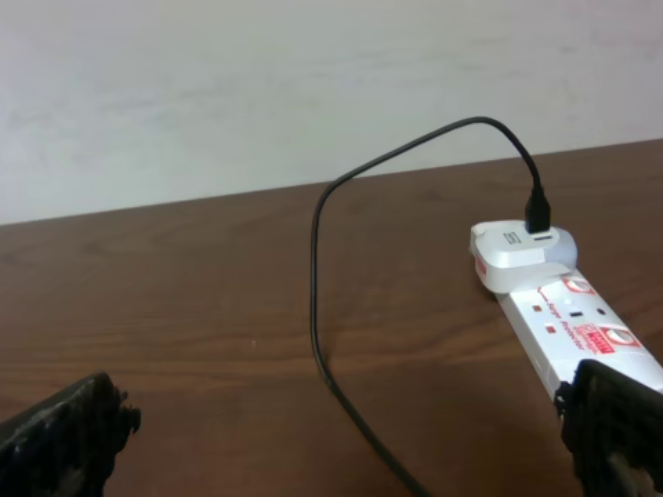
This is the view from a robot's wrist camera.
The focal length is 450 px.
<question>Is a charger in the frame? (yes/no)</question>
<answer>Yes.</answer>
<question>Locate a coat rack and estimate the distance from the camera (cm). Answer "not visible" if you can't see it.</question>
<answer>not visible</answer>
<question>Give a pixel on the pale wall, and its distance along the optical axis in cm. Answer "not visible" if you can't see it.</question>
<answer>(311, 83), 55.4 cm</answer>
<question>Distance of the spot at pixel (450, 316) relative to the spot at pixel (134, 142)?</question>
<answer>Approximately 46.8 cm.</answer>
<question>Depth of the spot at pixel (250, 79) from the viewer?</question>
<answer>Approximately 55.0 cm.</answer>
